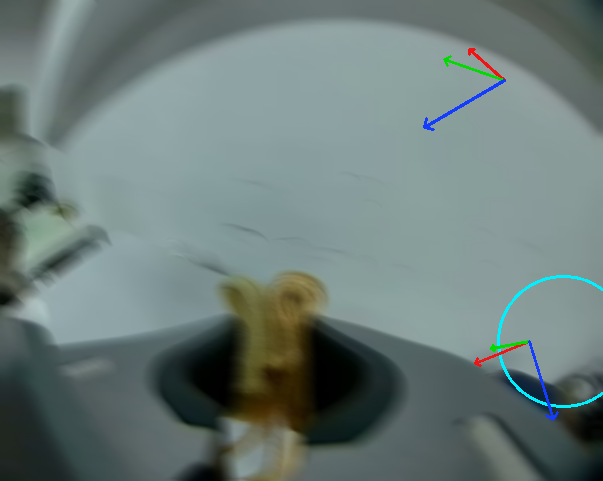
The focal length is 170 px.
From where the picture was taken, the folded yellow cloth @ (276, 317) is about 86 mm away.
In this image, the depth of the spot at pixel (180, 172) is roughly 312 mm.
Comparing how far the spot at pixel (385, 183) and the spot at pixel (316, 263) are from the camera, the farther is the spot at pixel (316, 263).
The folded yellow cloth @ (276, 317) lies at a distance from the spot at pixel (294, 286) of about 20 mm.
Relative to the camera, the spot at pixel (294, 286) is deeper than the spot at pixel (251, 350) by 21 mm.
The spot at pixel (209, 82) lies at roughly 209 mm from the camera.
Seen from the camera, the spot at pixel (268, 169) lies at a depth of 261 mm.
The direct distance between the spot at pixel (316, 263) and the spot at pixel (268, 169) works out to 186 mm.
